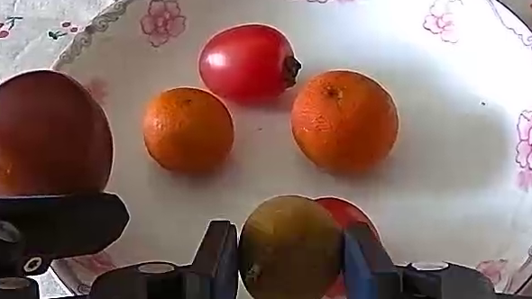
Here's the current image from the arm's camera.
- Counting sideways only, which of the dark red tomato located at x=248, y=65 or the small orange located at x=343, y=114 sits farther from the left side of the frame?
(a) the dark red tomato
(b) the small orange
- (b) the small orange
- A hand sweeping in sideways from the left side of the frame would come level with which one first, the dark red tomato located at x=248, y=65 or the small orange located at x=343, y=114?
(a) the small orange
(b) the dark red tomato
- (b) the dark red tomato
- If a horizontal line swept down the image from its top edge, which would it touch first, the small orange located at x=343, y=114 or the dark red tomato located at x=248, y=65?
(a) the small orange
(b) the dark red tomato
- (b) the dark red tomato
